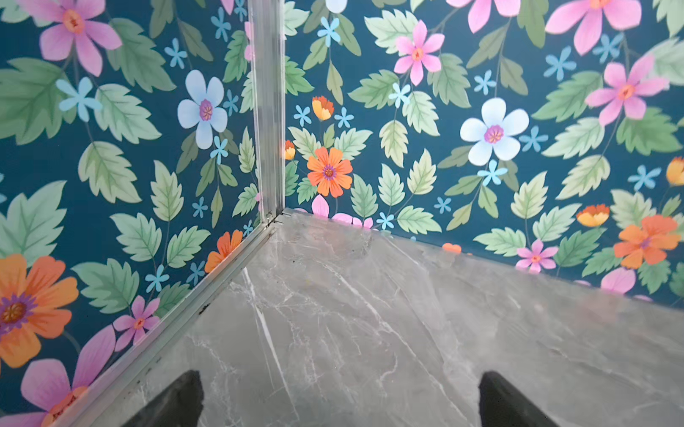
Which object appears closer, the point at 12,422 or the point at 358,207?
the point at 12,422

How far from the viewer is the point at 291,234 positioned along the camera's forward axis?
1.536 feet

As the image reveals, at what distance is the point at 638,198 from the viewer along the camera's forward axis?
0.399 meters

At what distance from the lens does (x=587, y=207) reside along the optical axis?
16.55 inches

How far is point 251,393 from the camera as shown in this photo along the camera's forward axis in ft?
0.823

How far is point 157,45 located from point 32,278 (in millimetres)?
232

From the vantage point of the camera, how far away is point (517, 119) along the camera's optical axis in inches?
15.94

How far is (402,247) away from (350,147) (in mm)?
181

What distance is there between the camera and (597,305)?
39.5cm

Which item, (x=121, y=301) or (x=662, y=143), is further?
(x=662, y=143)

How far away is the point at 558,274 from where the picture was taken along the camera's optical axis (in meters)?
0.469

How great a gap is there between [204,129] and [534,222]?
0.508m

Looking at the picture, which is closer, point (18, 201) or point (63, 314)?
point (18, 201)

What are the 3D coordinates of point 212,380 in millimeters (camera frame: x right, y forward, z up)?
(-120, 257, -146)

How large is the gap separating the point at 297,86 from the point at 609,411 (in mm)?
545

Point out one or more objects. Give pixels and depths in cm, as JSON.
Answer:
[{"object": "aluminium corner post", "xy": [266, 101], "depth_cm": 47.1}, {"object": "floral wall panels", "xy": [523, 101], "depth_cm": 39.5}]

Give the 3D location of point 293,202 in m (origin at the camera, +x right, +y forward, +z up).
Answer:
(-0.098, 0.570, 0.018)

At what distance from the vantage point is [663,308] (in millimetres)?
406
